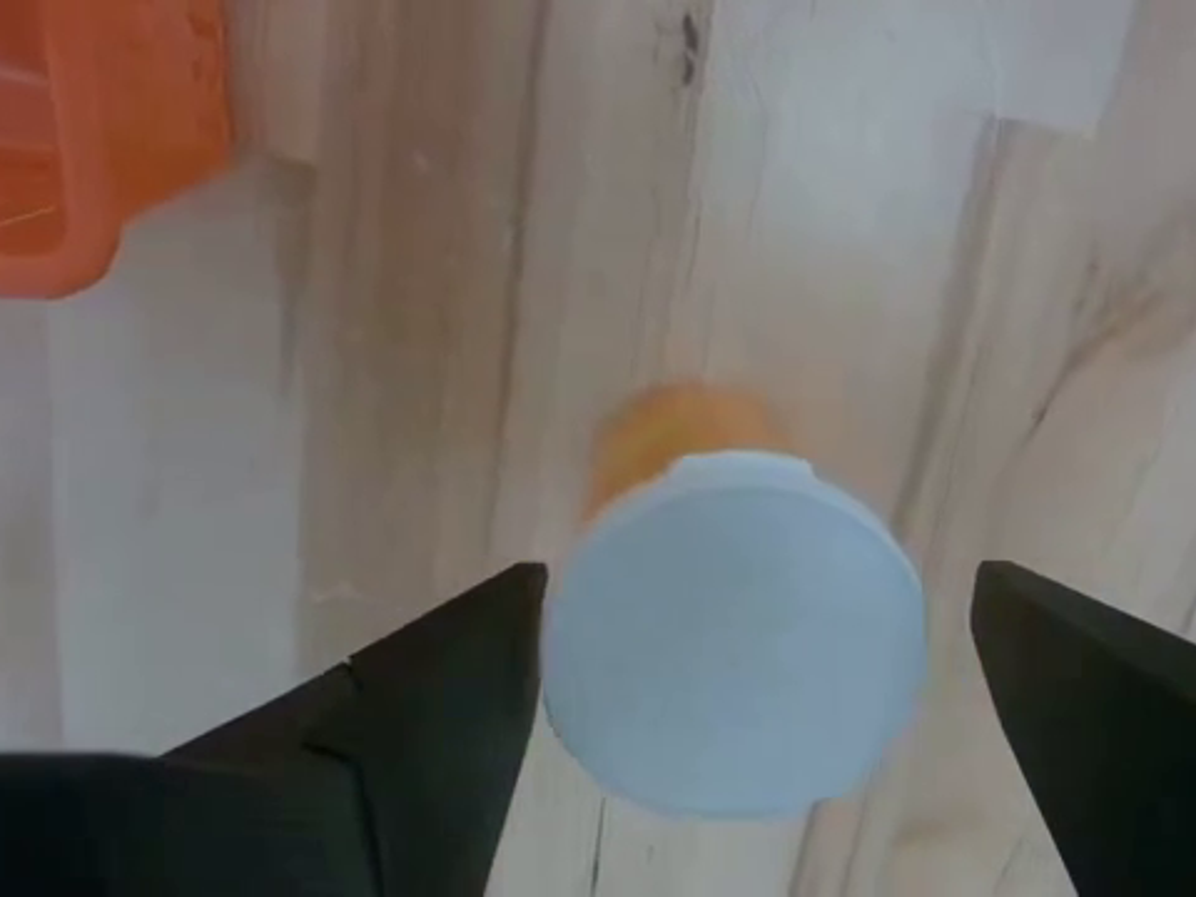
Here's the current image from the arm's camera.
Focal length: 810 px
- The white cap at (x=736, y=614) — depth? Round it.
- 9 centimetres
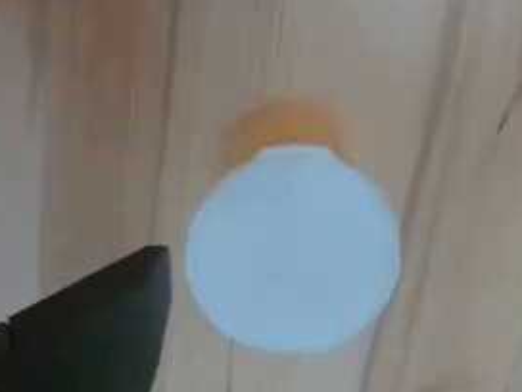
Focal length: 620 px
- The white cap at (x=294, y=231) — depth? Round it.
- 13 centimetres
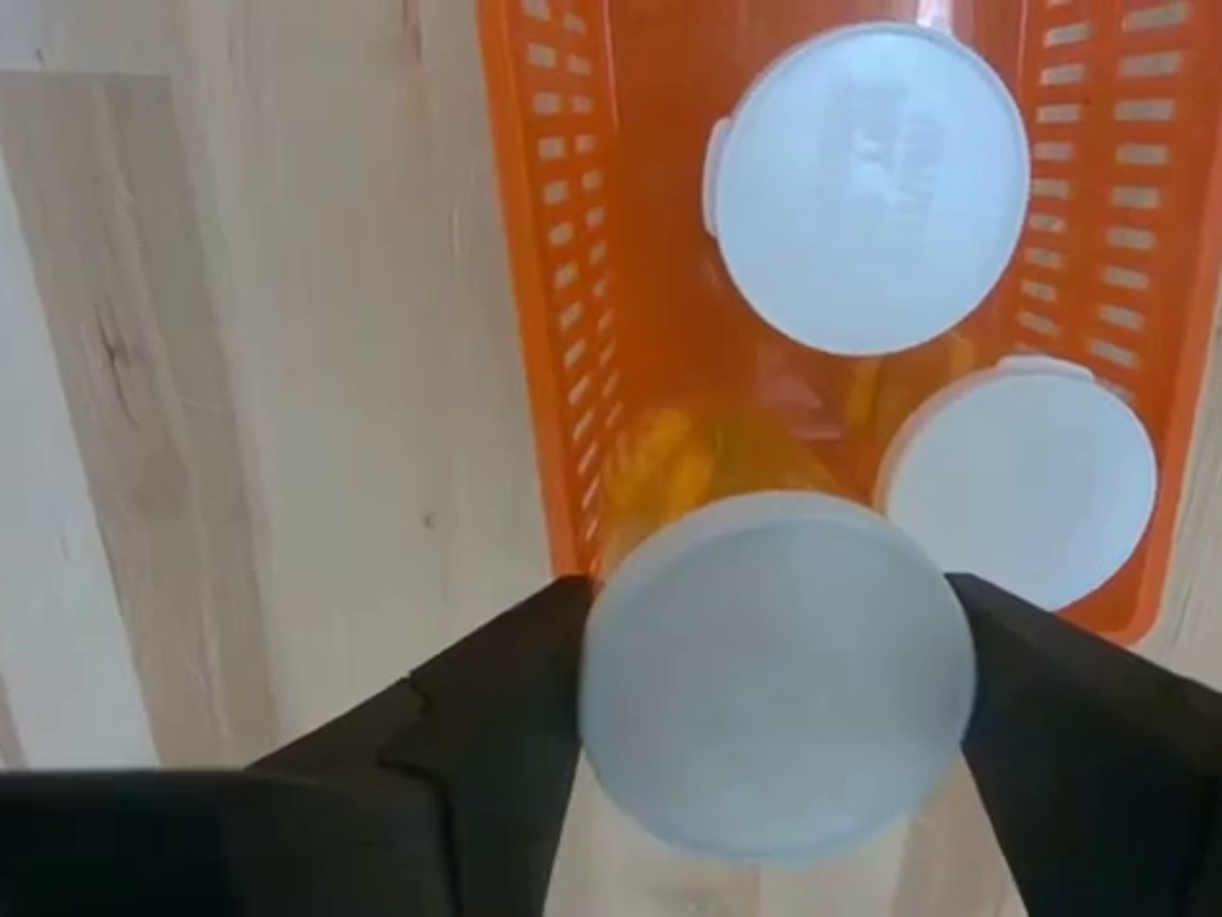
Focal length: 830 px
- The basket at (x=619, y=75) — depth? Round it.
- 17 centimetres
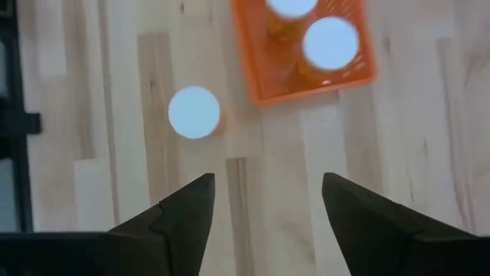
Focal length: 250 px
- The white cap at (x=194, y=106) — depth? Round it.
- 21 centimetres
